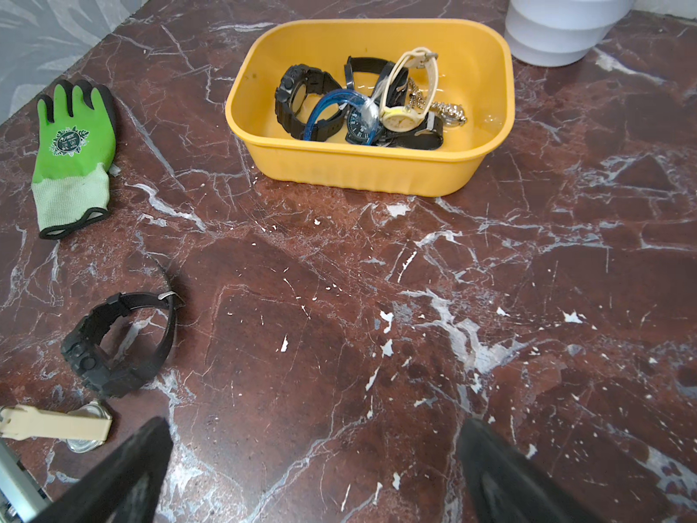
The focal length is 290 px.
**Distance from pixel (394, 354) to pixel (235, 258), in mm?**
Straight line: 165 millimeters.

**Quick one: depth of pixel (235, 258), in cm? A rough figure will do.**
The depth is 27 centimeters.

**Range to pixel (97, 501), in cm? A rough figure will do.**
Around 6 centimeters.

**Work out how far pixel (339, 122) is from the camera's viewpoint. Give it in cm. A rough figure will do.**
Roughly 32 centimeters from the viewpoint.

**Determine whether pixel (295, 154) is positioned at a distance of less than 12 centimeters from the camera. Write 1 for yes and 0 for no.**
0

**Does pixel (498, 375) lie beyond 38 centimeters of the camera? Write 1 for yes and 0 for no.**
0

